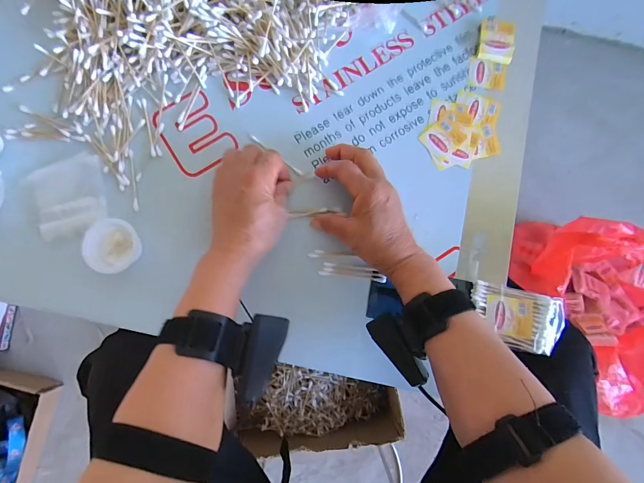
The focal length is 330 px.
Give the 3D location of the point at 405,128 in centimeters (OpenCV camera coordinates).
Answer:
(9.7, -13.1, 38.6)

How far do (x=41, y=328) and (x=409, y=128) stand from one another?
96.5 cm

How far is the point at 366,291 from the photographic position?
363mm

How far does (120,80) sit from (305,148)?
0.22 m

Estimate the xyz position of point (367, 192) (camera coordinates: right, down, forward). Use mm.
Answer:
(43, -46, 310)

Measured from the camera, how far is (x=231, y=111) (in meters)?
0.38

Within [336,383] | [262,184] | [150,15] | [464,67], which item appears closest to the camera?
[262,184]

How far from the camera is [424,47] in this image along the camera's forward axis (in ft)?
1.31

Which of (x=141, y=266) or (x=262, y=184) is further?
(x=141, y=266)

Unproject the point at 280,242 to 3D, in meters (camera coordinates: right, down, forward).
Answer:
(-0.046, 0.001, 0.370)

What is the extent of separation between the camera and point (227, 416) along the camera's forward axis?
69.5 centimetres

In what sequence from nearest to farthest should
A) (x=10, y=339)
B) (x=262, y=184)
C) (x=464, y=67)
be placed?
(x=262, y=184) < (x=464, y=67) < (x=10, y=339)

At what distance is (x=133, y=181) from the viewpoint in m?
0.37

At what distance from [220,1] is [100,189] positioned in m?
0.25

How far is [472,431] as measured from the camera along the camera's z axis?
234mm

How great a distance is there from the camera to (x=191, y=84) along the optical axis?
1.254 ft

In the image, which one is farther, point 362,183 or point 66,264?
point 66,264

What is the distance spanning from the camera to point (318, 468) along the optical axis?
74.6 cm

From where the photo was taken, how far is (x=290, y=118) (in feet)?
1.26

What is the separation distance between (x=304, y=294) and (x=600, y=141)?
964 millimetres

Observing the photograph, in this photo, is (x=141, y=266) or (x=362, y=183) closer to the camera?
(x=362, y=183)

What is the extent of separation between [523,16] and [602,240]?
0.34 metres

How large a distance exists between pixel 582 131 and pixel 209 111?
3.313 feet
